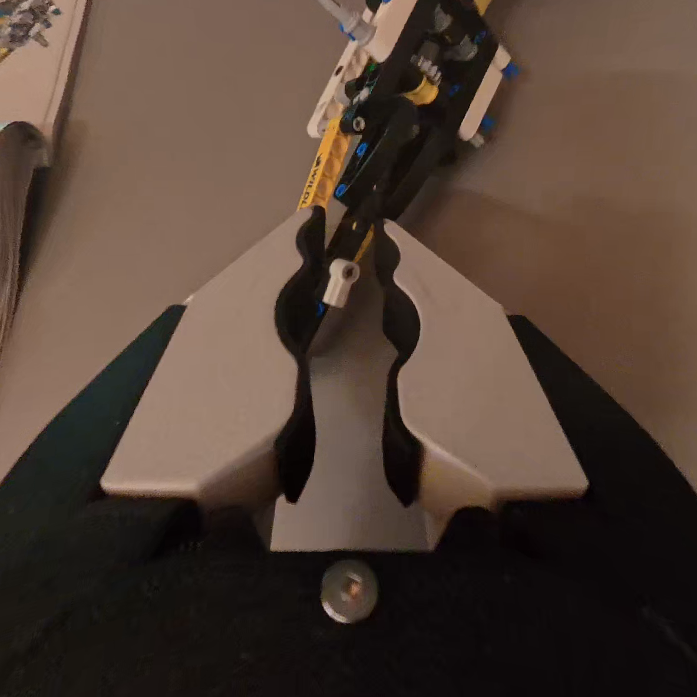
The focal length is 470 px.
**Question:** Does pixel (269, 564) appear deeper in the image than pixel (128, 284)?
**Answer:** no

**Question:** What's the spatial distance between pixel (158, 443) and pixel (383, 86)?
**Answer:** roughly 13.3 cm

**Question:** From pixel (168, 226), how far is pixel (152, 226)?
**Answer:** roughly 0.8 cm

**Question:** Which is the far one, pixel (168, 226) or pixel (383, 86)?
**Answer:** pixel (168, 226)

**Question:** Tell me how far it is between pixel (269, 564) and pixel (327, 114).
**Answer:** roughly 15.7 cm

